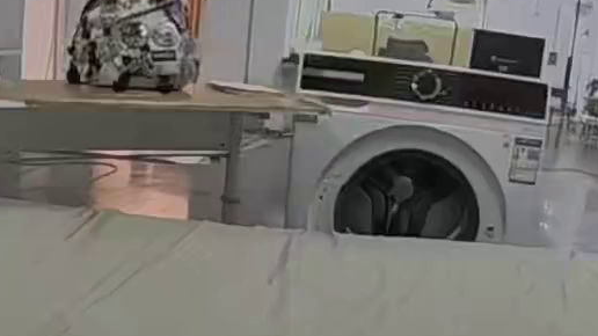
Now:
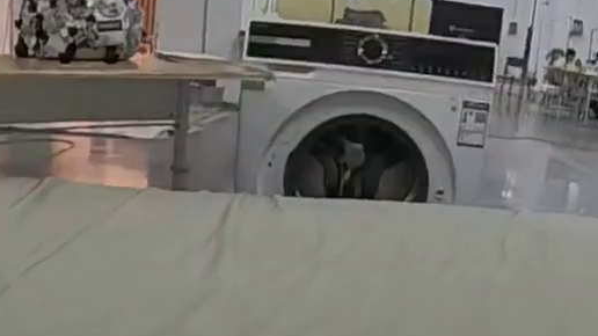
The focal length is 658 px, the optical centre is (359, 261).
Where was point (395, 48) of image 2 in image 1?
[449, 83]
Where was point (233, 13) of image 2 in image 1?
[277, 40]
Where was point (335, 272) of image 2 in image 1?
[401, 316]
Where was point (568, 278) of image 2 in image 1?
out of view
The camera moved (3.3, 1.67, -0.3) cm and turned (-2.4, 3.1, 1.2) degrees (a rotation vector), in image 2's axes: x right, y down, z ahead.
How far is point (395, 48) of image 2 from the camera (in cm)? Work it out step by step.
In image 1: (449, 83)
Lens distortion: too large to triangulate
Depth ≈ 144.6 cm
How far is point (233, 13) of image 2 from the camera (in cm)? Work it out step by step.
In image 1: (277, 40)
Lens distortion: too large to triangulate
Depth ≈ 605.5 cm
